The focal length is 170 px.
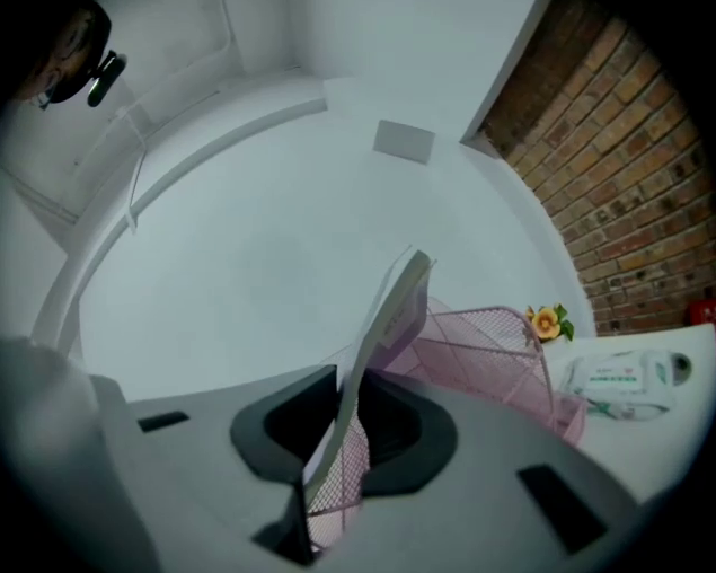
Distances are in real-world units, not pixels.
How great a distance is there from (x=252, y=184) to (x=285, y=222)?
251 millimetres

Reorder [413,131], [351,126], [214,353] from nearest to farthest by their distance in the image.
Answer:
[214,353], [413,131], [351,126]

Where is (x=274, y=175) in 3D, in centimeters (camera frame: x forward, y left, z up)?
(53.3, 31.2, 41.8)

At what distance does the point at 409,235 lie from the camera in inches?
20.19

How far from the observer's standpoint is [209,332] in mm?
405

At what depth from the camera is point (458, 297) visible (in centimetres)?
48.1

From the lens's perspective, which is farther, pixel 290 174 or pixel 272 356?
pixel 290 174

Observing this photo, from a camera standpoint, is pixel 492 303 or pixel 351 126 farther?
pixel 351 126

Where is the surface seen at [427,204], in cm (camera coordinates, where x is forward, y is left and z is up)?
(54.6, -24.8, 28.9)

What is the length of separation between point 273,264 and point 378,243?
0.316 m

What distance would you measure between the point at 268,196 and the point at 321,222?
0.229m

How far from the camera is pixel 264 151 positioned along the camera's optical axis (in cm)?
56.2

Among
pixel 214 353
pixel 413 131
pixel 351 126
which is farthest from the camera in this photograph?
pixel 351 126

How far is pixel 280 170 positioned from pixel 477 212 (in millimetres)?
735

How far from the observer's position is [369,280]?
1.552 feet

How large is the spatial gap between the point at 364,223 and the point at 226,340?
1.781 feet

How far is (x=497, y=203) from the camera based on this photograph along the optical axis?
16.47 inches

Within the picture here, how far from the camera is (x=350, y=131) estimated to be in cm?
61.4

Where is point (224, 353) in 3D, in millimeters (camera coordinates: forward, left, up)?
(399, 383, -195)

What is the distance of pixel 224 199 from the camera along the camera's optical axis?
50.1 centimetres

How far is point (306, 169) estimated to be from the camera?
1.791 ft

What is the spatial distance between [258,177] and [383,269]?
583mm
